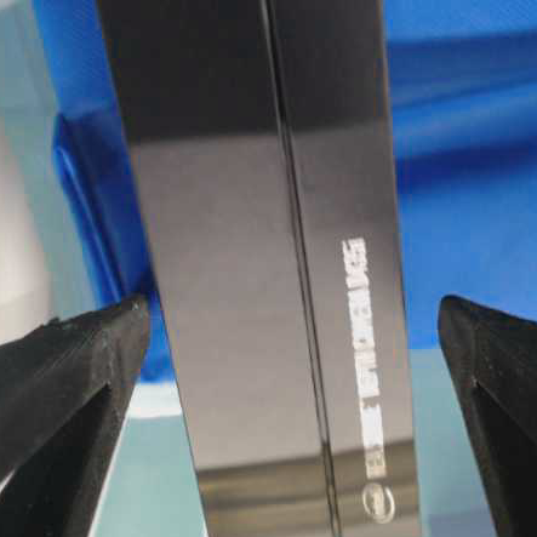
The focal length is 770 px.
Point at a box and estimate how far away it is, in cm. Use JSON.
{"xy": [272, 304], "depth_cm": 16.8}
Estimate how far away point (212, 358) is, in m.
0.172
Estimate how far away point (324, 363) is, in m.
0.176
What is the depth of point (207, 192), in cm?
15.7
